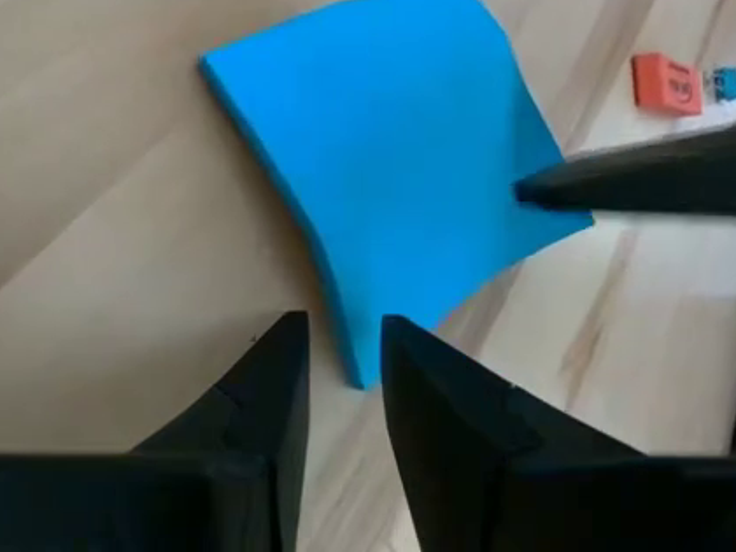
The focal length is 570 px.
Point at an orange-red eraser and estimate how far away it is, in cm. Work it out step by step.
Pixel: (666, 81)
Opposite edges: (666, 58), (666, 113)
Apparent size = 113 - 58 = 55 px
Actual size ≈ 2.1 cm
Distance from the camera = focal length * actual size / apparent size = 570 * 2.1 / 55 = 21.8 cm
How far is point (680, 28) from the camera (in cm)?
24.3
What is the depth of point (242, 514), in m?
0.042
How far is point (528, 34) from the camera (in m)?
0.169
